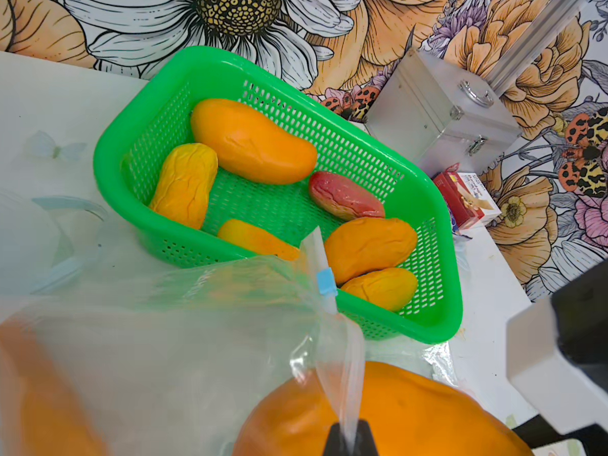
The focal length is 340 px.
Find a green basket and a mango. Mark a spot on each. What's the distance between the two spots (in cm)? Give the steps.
Green basket: at (205, 73), depth ≈ 38.5 cm
Mango: at (259, 152), depth ≈ 40.9 cm
Gap in the image plane ≈ 9.3 cm
Depth gap = 40.9 − 38.5 = 2.4 cm
Distance = √(gap in the image plane² + depth gap²) = √(9.3² + 2.4²) = 9.6 cm
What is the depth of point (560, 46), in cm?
68.5
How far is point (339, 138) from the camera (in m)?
0.47
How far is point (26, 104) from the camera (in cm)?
34.7
